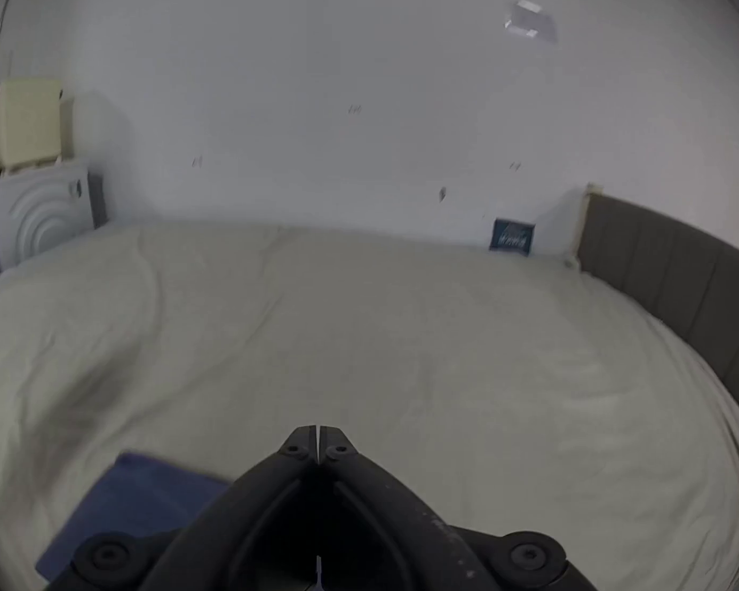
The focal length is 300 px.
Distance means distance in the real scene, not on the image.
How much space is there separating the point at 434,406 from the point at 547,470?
6.35 inches

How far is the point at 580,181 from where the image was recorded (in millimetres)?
1000

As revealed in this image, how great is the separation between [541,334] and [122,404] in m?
0.67

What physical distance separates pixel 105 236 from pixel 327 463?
47.91 inches

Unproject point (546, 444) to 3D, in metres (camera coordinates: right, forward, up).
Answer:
(0.222, 0.304, -0.176)

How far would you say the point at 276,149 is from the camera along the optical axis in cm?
101.1

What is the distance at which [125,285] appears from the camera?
1.662 feet

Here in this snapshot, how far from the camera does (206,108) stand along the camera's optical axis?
3.053ft

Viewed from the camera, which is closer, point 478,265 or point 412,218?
point 478,265

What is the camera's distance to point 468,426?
1.073ft

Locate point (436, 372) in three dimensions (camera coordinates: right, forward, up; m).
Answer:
(0.095, 0.410, -0.105)

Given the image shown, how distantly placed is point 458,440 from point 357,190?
94.7 centimetres

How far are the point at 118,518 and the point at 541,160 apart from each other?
139.8cm

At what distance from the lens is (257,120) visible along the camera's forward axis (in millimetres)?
961

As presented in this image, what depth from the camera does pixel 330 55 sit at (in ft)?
2.82

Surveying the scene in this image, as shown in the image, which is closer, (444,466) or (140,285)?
(444,466)

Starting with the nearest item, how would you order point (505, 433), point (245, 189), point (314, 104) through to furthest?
1. point (505, 433)
2. point (314, 104)
3. point (245, 189)

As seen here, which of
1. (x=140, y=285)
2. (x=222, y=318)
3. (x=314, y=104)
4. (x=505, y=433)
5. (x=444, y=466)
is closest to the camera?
(x=444, y=466)

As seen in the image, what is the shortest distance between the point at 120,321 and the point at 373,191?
2.991ft

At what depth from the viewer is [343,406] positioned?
0.34 m

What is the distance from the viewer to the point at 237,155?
3.338ft

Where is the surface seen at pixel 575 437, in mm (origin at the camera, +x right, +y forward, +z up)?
(275, 310, -179)

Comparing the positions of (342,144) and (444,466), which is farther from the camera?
(342,144)
